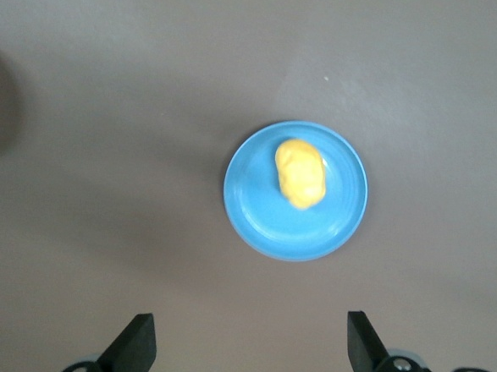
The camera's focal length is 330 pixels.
**Question:** Sideways distance, fingertips to the light-blue plate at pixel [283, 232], in metres?
**Answer:** right by 0.029 m

**Question:** gripper has to go right for the yellow potato? Return a boolean.
**Answer:** true

**Question:** up or down, gripper frame, gripper line to the yellow potato, how far
(in metres)
**Answer:** up by 0.079 m

**Question:** gripper pushed 0.15 m where it points... still short of the light-blue plate? Return a boolean.
**Answer:** true

